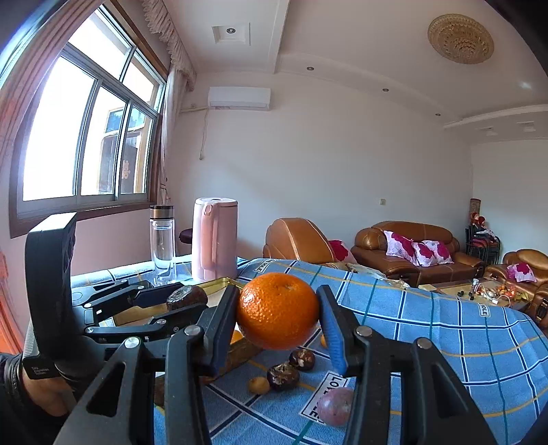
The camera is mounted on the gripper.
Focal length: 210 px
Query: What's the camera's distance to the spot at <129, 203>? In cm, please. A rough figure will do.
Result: Roughly 158 cm from the viewpoint.
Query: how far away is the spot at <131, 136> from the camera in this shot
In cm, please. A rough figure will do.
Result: I'd estimate 159 cm.
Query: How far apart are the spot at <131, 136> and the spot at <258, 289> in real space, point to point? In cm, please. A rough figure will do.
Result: Around 234 cm, point to point.
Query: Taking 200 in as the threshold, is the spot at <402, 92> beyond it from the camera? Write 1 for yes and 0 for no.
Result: 0
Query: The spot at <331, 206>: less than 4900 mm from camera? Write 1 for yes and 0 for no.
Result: 1
